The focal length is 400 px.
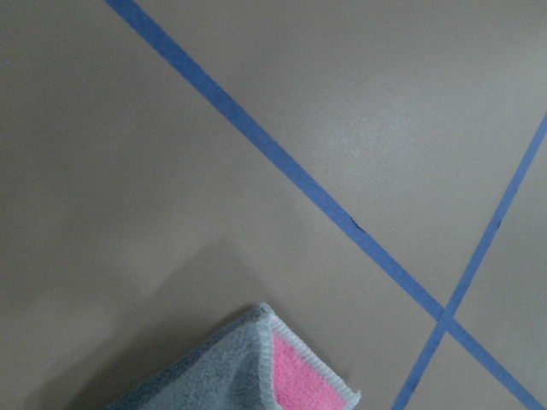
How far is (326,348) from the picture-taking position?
0.227 m

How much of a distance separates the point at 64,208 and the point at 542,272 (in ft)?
1.098

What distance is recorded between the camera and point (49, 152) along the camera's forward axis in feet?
0.558

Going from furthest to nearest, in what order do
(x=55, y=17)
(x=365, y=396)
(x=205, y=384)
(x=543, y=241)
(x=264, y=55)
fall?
1. (x=543, y=241)
2. (x=365, y=396)
3. (x=264, y=55)
4. (x=205, y=384)
5. (x=55, y=17)

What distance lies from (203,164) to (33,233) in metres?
0.080

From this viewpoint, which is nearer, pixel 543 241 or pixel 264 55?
pixel 264 55

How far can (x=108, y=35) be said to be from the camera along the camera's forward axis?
18.0 cm

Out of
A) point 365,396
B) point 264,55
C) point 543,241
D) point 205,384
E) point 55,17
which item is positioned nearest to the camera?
point 55,17

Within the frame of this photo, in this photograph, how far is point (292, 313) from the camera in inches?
8.60

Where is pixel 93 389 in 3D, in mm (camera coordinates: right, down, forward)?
(-80, 82, 177)

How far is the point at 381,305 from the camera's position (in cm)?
24.4

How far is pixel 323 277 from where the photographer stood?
0.744 feet

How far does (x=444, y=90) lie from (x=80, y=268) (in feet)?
0.799

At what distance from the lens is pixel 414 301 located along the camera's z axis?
0.254 meters

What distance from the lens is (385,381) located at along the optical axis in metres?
0.245

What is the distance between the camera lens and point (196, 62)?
19.6cm

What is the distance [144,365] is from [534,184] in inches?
11.93

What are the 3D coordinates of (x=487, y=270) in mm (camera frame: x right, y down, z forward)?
(153, 46, 283)

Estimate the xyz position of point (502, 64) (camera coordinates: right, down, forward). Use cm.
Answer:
(16.8, -10.5, 29.1)

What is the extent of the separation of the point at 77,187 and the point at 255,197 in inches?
3.34

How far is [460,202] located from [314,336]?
0.453 ft

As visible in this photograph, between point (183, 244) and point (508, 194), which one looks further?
point (508, 194)

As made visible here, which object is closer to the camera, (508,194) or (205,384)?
(205,384)
